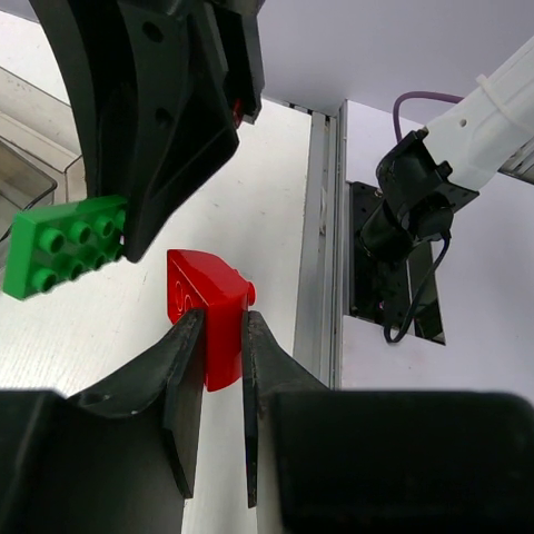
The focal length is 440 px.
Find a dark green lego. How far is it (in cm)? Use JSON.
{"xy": [61, 241], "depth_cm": 15.8}
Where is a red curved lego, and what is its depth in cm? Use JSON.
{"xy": [201, 280], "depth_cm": 15.3}
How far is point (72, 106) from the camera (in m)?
0.176
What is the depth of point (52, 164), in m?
0.465
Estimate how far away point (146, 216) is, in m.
0.198
